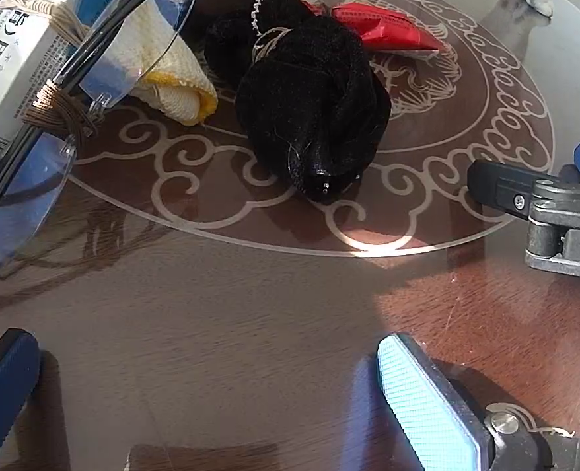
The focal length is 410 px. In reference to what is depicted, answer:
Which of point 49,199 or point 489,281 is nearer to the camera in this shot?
point 49,199

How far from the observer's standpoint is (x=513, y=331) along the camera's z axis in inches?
5.40

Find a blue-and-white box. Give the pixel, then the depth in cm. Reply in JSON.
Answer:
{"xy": [47, 38], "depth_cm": 11.0}

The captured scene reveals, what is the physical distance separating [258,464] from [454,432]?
0.05 meters

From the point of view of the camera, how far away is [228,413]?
10.6 cm

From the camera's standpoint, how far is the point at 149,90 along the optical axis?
0.455ft

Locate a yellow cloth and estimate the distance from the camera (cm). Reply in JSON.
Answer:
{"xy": [172, 78], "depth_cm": 13.1}

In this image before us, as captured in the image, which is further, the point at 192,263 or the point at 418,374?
the point at 192,263

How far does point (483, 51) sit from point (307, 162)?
0.23 metres

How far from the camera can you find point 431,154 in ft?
0.60

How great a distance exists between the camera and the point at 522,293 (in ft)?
0.48

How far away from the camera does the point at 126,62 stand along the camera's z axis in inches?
4.78

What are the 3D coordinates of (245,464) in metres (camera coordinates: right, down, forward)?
(-0.009, 0.063, 0.099)

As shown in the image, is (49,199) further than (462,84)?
No

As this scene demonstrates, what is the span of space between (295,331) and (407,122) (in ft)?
0.41

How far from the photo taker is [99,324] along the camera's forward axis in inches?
4.43

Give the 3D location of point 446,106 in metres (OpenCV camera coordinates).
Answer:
(0.091, -0.070, 0.210)

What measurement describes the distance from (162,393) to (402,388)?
0.219ft

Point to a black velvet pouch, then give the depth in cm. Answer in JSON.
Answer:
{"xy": [308, 104], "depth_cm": 13.4}

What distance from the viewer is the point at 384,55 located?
0.23m
